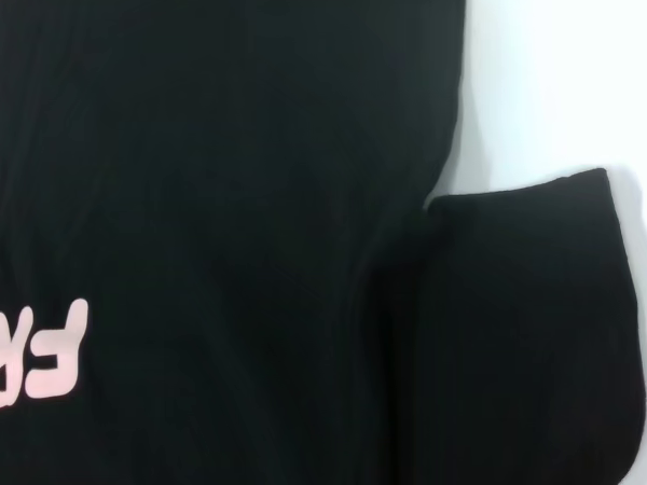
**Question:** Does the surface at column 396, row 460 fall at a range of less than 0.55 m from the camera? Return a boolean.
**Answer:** True

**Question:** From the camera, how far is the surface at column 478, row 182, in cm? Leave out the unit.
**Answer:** 24.2

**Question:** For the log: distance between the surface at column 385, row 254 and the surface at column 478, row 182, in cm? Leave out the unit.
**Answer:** 4.4

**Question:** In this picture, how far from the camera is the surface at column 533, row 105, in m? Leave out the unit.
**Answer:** 0.242

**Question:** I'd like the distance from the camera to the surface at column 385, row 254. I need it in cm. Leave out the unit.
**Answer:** 24.7

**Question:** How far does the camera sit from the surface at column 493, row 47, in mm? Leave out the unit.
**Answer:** 258

